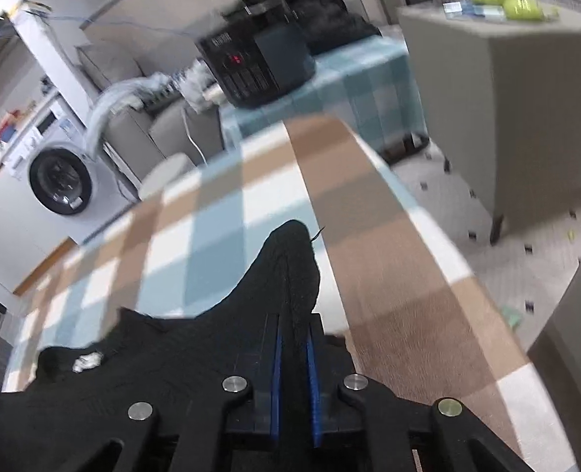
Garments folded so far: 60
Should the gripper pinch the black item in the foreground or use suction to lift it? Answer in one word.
Pinch
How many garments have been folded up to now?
60 garments
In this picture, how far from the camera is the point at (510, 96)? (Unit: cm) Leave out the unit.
34.4
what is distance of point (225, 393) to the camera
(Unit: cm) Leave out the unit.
7.1
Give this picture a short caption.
Dark fabric bunched up on a checked surface
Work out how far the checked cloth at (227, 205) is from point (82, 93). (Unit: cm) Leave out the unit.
172.7
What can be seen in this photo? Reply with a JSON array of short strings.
["black fabric", "checked cloth", "washing machine", "black container", "grey floor", "gripper"]
